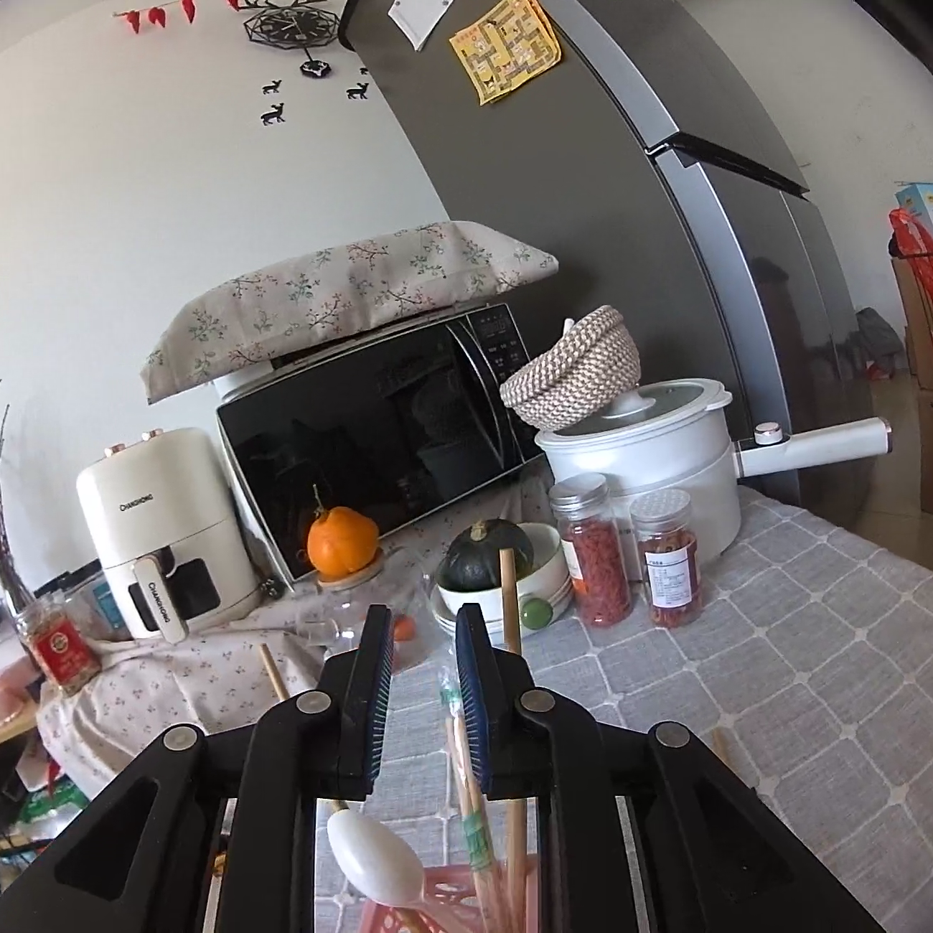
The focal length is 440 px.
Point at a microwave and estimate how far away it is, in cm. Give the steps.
Location: (393, 423)
Edge pixels: (352, 337), (411, 522)
Size in the image = √((411 − 352)² + (522 − 337)²) = 194 px
Physical size ≈ 25.9 cm
Distance from the camera = focal length × physical size / size in the image = 440 × 25.9 / 194 = 58.7 cm
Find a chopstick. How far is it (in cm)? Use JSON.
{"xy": [513, 837], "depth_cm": 12.6}
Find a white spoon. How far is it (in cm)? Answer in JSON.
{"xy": [373, 856], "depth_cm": 13.2}
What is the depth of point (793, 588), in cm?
30.6
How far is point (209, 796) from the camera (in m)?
0.059
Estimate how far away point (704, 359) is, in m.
0.530
